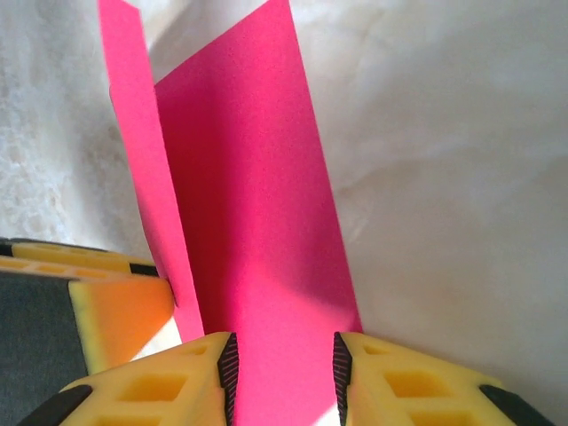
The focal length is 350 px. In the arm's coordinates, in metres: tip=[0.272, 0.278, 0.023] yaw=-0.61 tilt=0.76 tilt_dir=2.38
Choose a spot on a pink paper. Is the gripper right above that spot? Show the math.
Pink paper: pixel (129, 70)
Spot straight below the gripper: (316, 326)
Offset right in the image: about -0.087 m
Offset up in the image: about 0.072 m
Image right, in the arm's axes = (cos(yaw), sin(yaw)) = (cos(-0.61), sin(-0.61)) = (0.820, -0.573)
Image up, in the arm's axes = (-sin(yaw), cos(yaw)) = (0.573, 0.820)
Move = offset right * image right + offset up * image up = -0.087 * (0.820, -0.573) + 0.072 * (0.573, 0.820) = (-0.030, 0.109) m
Target = tip + move = (0.272, 0.278) + (-0.030, 0.109) = (0.242, 0.387) m
Distance to move = sqrt((-0.030)^2 + 0.109^2) = 0.113 m
Lined up (within 0.02 m)? 0.113 >= 0.02, so no
